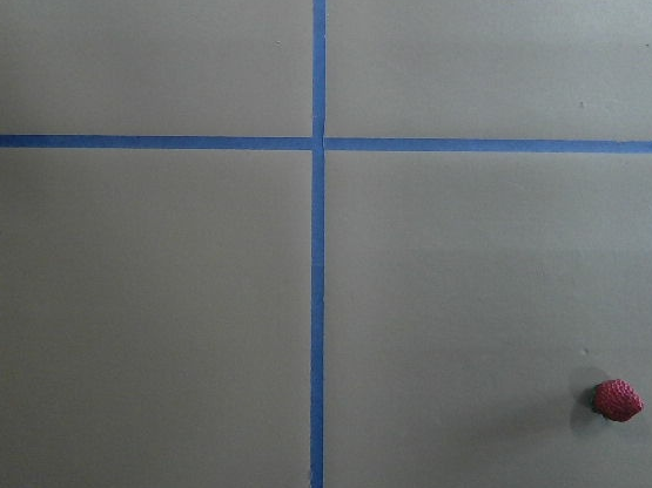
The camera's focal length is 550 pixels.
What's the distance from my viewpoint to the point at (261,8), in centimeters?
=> It's about 42 cm away.
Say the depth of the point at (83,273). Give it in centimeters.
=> It's roughly 41 cm from the lens.
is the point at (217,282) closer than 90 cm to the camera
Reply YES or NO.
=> YES
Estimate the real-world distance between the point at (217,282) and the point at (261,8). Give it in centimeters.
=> Estimated: 21 cm.
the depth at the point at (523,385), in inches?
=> 17 in from the camera.
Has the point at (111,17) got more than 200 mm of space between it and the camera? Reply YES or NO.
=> YES
